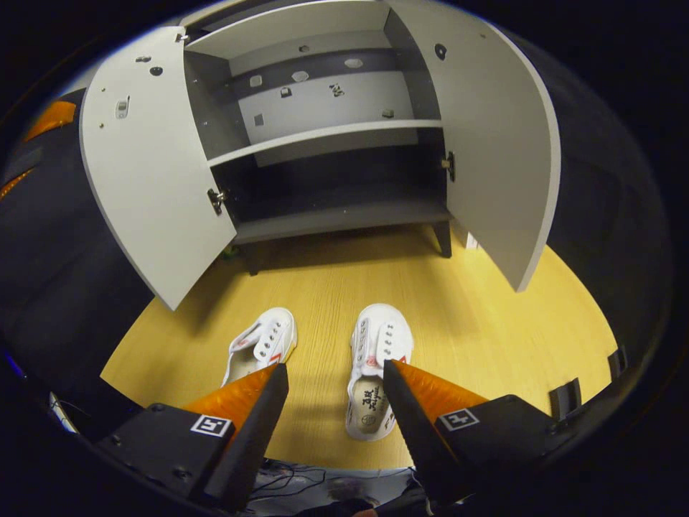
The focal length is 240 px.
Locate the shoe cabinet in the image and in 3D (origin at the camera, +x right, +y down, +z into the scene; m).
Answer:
(326, 172), at (-0.050, -0.298, 0.659)

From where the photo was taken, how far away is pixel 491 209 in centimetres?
25.5

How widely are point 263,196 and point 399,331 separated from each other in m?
0.613

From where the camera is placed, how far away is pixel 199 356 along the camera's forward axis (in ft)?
1.141

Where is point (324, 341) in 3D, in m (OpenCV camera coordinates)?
(-0.033, 0.159, 0.364)

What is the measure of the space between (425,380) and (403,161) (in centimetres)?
67.1

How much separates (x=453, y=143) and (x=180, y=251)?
49.6 centimetres

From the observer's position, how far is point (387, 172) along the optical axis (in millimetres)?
650

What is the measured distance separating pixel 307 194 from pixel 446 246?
0.416 m

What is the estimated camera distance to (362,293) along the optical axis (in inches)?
17.67

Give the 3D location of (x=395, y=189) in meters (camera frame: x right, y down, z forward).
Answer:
(0.137, -0.207, 0.572)

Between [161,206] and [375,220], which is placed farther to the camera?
[375,220]

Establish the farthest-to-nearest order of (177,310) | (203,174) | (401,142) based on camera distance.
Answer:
1. (401,142)
2. (177,310)
3. (203,174)

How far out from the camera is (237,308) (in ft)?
1.511

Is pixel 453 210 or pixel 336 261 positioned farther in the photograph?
pixel 336 261

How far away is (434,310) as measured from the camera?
37.9 cm

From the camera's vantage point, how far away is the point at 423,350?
1.037 feet

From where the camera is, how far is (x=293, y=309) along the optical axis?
44.1 centimetres
